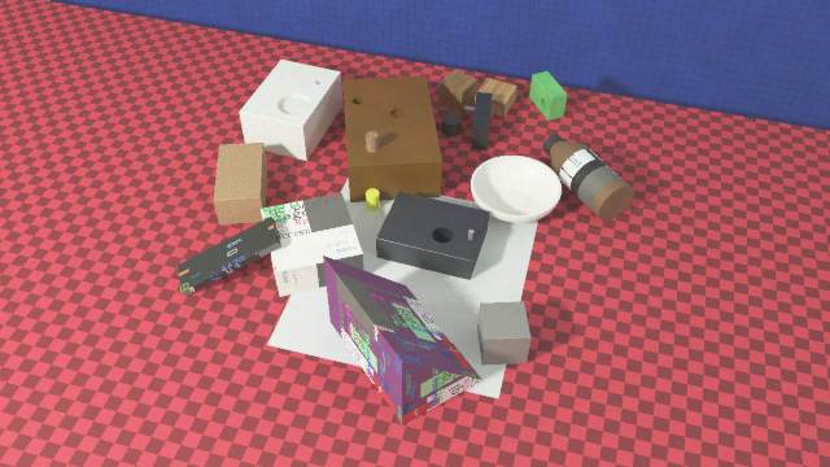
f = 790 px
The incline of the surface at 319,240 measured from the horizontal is 0 degrees.
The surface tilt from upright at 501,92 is 89 degrees.
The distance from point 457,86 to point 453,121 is 61 millimeters.
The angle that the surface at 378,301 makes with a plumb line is 42 degrees.
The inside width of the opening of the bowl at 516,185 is 110 millimeters.
